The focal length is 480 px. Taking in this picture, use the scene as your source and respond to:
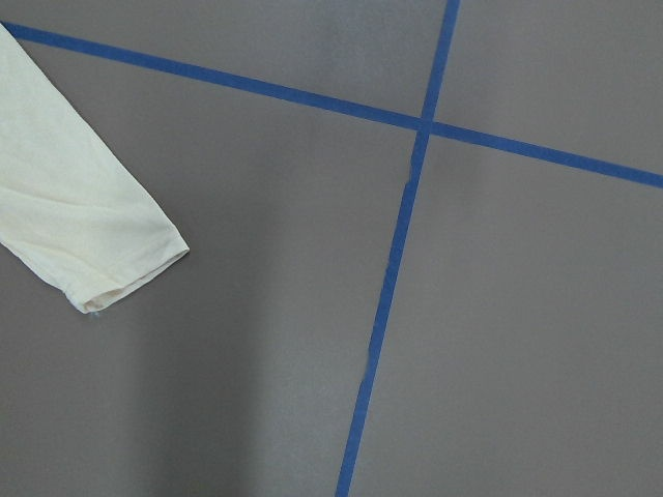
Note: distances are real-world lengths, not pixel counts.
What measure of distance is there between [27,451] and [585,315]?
44.6cm

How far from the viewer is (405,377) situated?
0.374 metres

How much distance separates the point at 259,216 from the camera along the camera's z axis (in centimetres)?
36.8

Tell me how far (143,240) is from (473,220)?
10.00 inches

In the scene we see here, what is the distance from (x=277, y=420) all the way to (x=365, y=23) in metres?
0.314

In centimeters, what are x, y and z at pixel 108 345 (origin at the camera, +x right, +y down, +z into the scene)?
(-17.1, 7.5, 36.5)

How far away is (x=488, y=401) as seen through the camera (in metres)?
0.377

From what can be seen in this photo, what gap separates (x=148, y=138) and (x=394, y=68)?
195 mm

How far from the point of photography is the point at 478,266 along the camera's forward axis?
0.375 meters

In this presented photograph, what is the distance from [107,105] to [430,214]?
0.855 ft

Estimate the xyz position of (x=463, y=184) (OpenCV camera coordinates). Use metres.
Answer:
(0.102, -0.049, 0.373)

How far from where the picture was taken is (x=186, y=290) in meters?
0.367

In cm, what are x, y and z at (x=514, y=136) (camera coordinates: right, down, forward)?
(14.2, -8.7, 37.4)

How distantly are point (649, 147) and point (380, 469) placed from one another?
0.331 metres

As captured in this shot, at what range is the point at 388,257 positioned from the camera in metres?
0.372

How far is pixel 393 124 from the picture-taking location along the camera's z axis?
370 mm

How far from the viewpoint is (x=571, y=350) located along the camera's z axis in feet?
1.244

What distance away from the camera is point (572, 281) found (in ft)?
1.241
